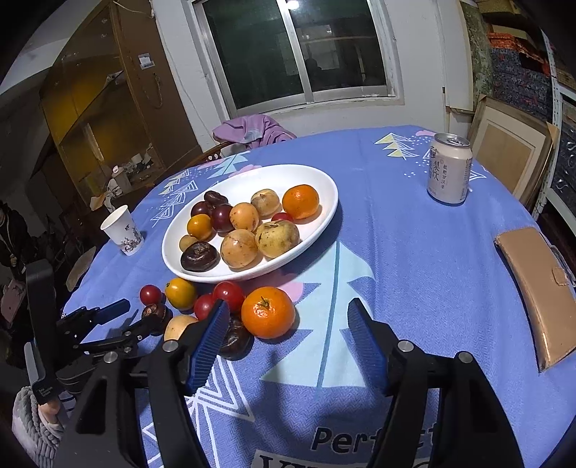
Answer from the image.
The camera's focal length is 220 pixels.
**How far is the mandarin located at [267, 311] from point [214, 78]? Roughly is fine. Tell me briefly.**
They're about 157 cm apart.

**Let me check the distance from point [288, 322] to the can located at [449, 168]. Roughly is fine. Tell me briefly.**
Roughly 26 cm in a straight line.

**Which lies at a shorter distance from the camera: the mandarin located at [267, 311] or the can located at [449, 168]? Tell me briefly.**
Going with the mandarin.

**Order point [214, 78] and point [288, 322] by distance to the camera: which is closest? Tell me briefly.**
The nearer one is point [288, 322].

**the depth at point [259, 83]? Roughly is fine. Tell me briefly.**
Its depth is about 118 cm.

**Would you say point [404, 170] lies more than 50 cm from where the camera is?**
no

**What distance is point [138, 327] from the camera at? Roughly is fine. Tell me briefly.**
Roughly 17 cm from the viewpoint.

